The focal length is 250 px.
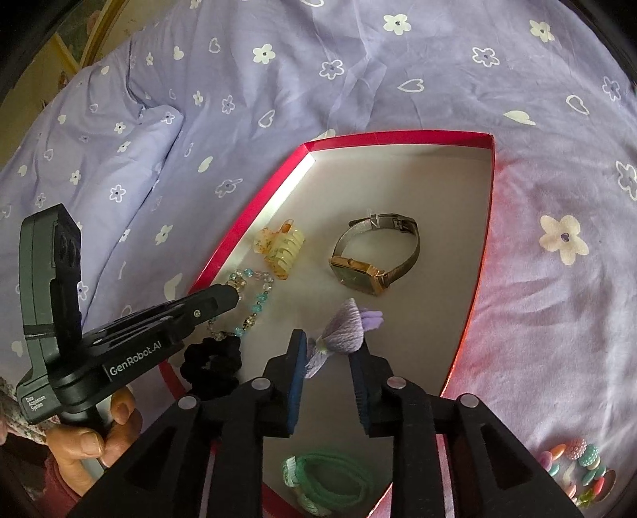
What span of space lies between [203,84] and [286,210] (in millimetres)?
464

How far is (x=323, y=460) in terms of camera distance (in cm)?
10.2

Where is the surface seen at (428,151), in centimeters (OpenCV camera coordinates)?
(9.5, -11.0, 18.7)

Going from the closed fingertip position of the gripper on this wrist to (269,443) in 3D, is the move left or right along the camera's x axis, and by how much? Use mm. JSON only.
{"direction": "left", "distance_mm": 34}

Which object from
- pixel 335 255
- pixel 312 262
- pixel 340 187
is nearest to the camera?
pixel 335 255

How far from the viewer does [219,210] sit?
286mm

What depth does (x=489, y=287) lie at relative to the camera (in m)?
0.12

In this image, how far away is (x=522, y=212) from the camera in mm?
129

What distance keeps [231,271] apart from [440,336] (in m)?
0.19

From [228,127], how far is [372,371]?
497 millimetres

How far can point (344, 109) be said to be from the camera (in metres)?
0.28

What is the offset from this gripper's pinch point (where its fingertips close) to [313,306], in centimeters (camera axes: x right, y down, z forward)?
(-0.8, -1.4, 3.9)

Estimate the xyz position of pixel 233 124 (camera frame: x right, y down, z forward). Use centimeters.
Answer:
(-17.6, -29.2, 39.2)

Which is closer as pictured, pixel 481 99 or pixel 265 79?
pixel 481 99

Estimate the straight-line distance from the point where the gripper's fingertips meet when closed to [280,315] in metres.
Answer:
0.06

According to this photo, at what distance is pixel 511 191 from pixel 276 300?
20.4 centimetres

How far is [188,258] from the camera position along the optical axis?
26.6 centimetres

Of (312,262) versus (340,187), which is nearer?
(312,262)

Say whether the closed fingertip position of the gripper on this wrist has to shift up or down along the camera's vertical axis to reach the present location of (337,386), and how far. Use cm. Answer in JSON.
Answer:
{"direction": "down", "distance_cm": 2.8}

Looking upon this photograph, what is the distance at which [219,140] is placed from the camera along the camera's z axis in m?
0.40

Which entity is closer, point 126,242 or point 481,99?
point 481,99

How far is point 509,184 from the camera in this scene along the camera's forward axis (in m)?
0.14

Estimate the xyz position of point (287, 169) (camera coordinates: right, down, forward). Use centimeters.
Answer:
(-4.1, -11.7, 25.7)

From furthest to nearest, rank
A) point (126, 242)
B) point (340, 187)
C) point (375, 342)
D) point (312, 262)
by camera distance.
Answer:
point (126, 242) → point (340, 187) → point (312, 262) → point (375, 342)

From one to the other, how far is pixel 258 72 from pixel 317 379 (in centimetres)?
48.8

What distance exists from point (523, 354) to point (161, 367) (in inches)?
10.49

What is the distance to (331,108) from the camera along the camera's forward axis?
0.959 feet
